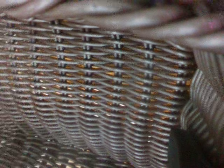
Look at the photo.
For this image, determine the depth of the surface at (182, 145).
about 10.1 cm

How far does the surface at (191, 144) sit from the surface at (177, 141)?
about 0.6 cm

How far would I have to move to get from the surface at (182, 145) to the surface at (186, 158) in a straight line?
about 1.2 cm

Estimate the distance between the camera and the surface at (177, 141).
about 10.5 cm

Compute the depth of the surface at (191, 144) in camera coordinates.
about 10.2 cm

